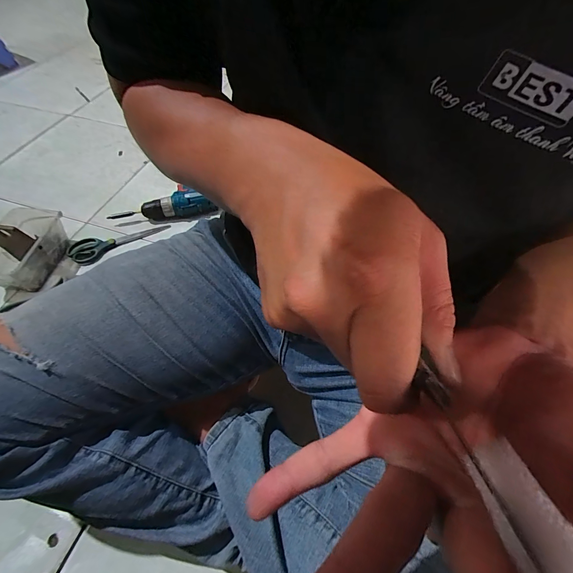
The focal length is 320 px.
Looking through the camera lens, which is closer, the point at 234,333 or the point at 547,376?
the point at 547,376

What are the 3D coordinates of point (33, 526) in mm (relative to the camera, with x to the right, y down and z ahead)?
(-360, 341, 454)

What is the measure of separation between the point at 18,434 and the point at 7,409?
0.03 meters

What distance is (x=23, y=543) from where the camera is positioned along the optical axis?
1.444 feet

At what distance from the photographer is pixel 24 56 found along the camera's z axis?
1390mm

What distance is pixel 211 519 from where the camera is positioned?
0.37 meters

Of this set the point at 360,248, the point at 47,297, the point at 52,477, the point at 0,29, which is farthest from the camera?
the point at 0,29

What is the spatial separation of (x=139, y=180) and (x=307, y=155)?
858 mm

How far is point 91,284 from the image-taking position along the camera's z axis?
35.8 centimetres

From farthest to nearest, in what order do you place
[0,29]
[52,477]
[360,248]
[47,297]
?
[0,29] > [47,297] > [52,477] > [360,248]

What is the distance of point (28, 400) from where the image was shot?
31.0 centimetres

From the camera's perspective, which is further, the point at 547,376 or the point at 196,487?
the point at 196,487

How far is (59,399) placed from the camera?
320 mm

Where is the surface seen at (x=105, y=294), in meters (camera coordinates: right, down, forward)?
(-0.199, 0.008, 0.351)

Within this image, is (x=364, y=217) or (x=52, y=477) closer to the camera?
(x=364, y=217)

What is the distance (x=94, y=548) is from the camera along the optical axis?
0.42 m

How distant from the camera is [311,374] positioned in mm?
356

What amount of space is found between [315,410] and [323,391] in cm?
4.3

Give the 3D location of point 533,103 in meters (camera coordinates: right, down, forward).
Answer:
(0.119, -0.088, 0.154)

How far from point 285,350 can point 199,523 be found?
0.22 meters

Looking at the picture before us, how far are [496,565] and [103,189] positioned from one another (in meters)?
1.00

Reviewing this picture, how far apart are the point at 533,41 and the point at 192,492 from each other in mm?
640

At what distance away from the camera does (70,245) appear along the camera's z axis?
28.50 inches
